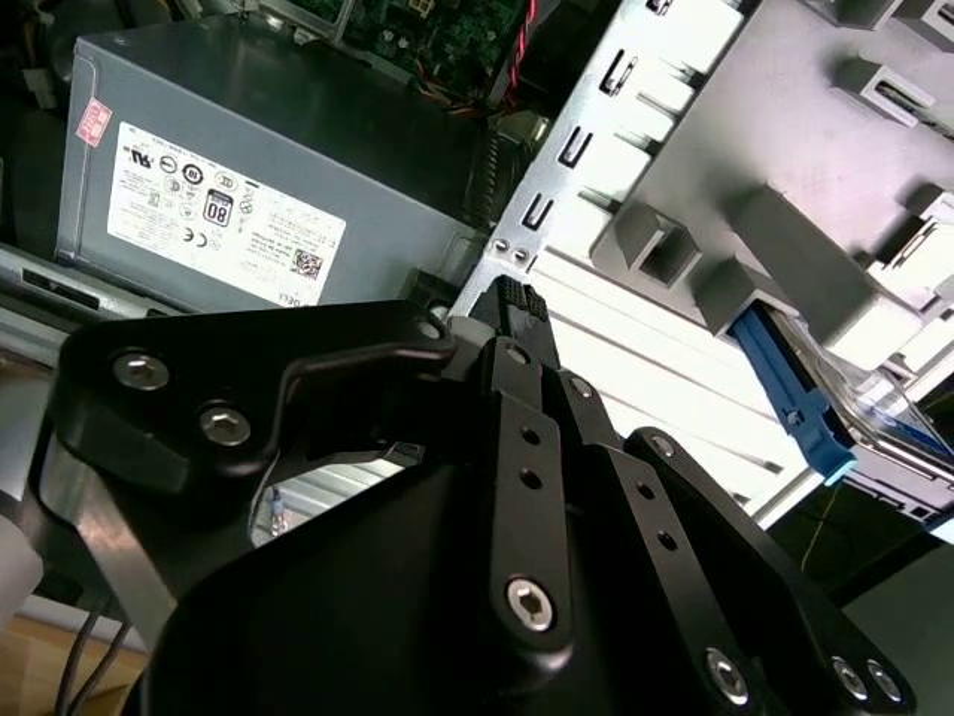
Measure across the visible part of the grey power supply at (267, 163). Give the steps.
Physical size ≈ 15.5 cm
Endpoints: (66, 160), (484, 167)
Apparent size = √((484 − 66)² + (167 − 160)²) = 418 px
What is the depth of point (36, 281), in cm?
21.0
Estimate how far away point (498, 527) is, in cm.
7.2
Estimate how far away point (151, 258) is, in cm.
21.3
